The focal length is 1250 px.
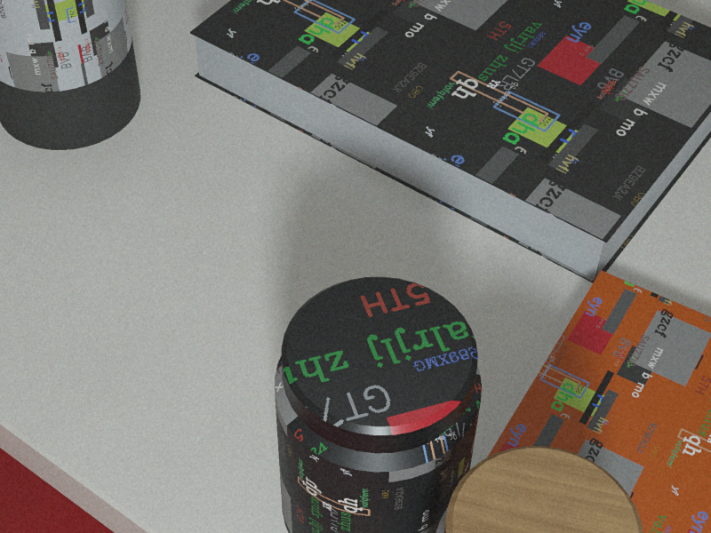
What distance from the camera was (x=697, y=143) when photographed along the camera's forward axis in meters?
0.65

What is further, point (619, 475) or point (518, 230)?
point (518, 230)

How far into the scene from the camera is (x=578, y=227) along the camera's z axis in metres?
0.57

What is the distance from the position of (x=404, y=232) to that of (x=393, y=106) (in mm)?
65

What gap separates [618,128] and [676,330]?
11.5 centimetres

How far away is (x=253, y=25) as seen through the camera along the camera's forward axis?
26.13 inches

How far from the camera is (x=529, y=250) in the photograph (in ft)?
1.98

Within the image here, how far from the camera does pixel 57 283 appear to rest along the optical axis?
23.11 inches

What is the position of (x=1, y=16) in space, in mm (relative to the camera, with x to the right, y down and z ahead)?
(-165, -116, 582)

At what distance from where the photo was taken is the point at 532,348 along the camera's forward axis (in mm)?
566

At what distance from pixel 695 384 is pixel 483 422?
0.302 feet

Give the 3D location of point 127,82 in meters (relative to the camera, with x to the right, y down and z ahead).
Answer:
(-0.117, -0.095, 0.642)

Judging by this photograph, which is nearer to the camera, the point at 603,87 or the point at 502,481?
the point at 502,481

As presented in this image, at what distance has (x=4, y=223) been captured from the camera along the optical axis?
2.005 ft

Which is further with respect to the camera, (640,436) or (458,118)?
(458,118)

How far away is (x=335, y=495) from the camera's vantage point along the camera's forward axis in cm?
43.8

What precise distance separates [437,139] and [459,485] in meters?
0.26
